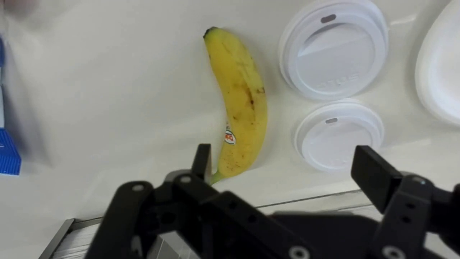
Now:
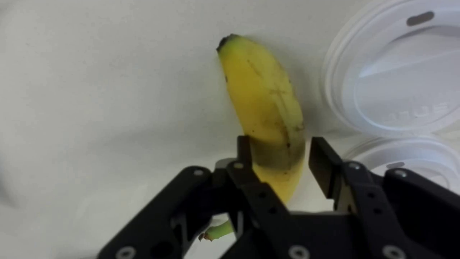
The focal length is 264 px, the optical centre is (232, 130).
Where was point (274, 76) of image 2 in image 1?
[243, 55]
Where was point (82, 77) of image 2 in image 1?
[114, 57]
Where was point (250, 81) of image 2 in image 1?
[227, 58]
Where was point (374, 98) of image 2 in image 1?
[310, 71]
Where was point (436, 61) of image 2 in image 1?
[345, 45]
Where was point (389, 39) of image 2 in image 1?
[313, 31]
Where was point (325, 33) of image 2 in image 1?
[277, 27]
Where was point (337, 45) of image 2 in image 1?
[285, 35]
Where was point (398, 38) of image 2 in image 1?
[319, 30]
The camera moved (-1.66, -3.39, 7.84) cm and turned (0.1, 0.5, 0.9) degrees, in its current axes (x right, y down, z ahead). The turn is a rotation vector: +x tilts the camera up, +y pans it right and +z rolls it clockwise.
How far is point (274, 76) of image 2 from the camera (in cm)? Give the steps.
Same point in image 1: (243, 55)
Lens distortion: small
Without the rotation = (243, 55) rotated by (-0.1, -0.5, -0.9) degrees = (240, 55)
Shift in x = 240 - 274 = -34 px
Pixels from centre = 240 - 232 = 8 px
Depth = (focal length * move right - pixels from centre * move ahead) / shift = (264 * (-1.66) - 8 * 7.84) / (-34) = (-438.24 - 62.72) / (-34) = -500.96 / (-34) = 14.7 cm
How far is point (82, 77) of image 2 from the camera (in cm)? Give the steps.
Same point in image 1: (114, 57)
Lens distortion: small
Without the rotation = (114, 57) rotated by (-0.1, -0.5, -0.9) degrees = (110, 59)
Shift in x = 110 - 82 = 28 px
Pixels from centre = 110 - 232 = -122 px
Depth = (focal length * move right - pixels from centre * move ahead) / shift = (264 * (-1.66) - (-122) * 7.84) / 28 = (-438.24 - (-956.48)) / 28 = 518.24 / 28 = 18.5 cm
